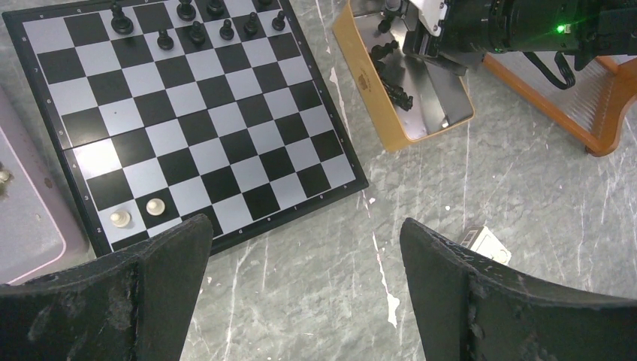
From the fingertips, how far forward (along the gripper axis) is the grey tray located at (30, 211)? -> ~8.0 cm
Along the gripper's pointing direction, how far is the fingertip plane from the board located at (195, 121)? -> ~17.9 cm
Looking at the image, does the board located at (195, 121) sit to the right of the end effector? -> No
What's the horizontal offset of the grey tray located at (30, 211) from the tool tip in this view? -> 25.5 cm to the left
